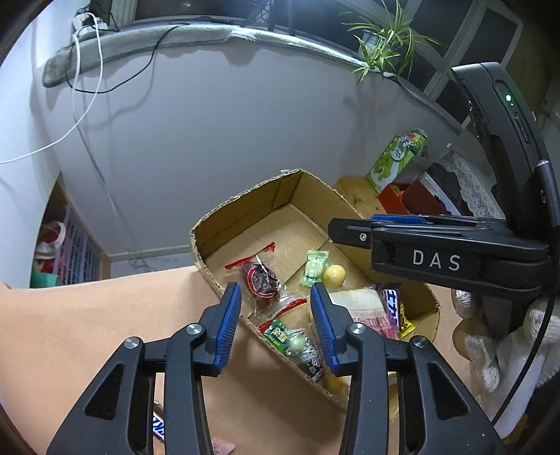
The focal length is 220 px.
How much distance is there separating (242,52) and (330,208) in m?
0.374

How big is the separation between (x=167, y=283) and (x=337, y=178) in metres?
0.760

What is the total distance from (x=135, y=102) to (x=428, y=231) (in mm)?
533

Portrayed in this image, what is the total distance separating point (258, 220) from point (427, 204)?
0.677 metres

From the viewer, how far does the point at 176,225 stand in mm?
746

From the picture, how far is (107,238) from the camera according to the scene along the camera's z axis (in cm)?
65.2

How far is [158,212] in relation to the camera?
2.138 ft

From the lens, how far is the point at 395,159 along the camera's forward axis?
0.700m

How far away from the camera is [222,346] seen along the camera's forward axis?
0.075m

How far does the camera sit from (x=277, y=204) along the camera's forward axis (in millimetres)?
277

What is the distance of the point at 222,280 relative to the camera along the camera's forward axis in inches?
8.31

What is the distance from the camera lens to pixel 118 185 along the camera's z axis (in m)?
0.492

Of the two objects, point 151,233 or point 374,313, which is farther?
point 151,233

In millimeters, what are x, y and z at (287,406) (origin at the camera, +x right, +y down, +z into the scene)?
(11, 172, 162)

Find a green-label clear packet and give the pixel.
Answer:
(298, 344)

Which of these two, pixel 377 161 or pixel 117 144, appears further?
pixel 377 161

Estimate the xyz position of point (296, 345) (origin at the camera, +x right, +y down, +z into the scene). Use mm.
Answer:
(20, 111, 189)

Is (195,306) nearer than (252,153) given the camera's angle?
Yes
